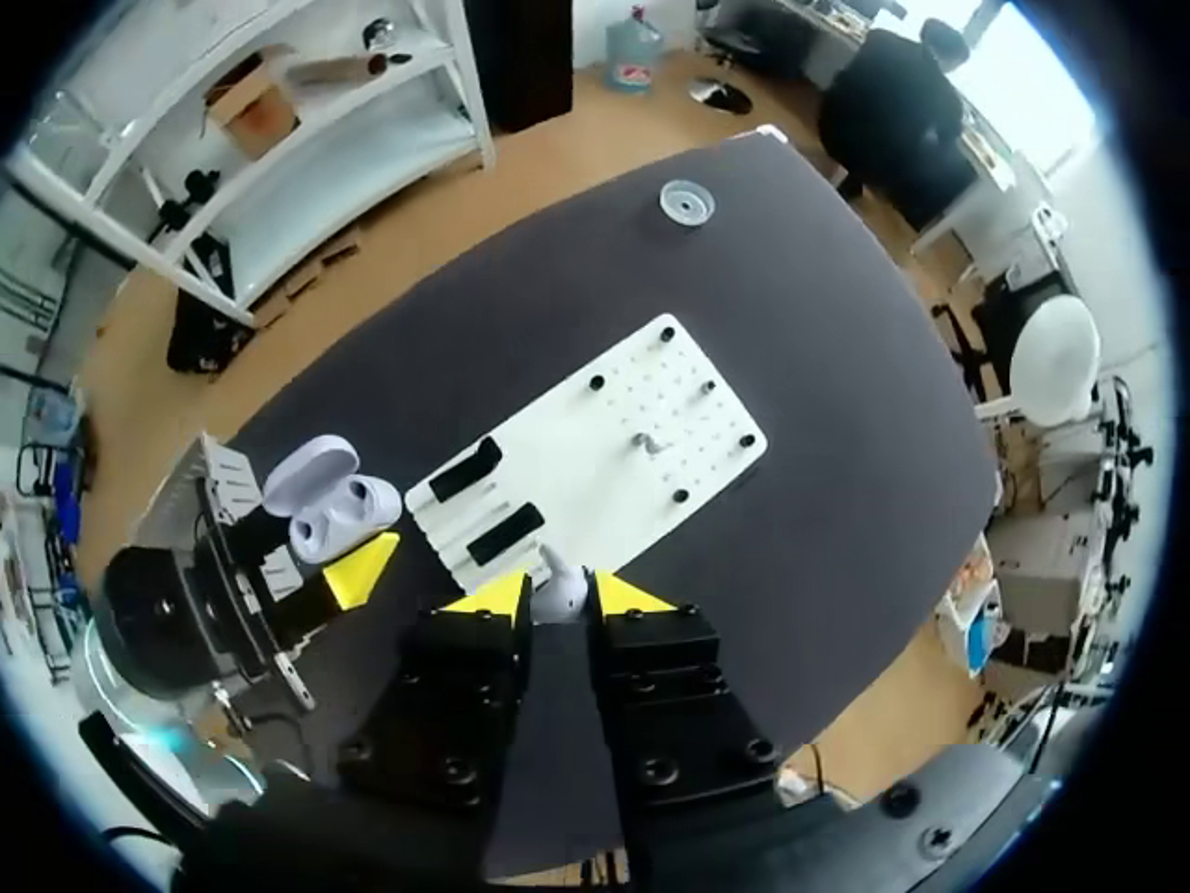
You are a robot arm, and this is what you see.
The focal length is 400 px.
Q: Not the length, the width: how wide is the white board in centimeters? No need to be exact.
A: 16 centimetres
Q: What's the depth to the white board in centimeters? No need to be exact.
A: 33 centimetres
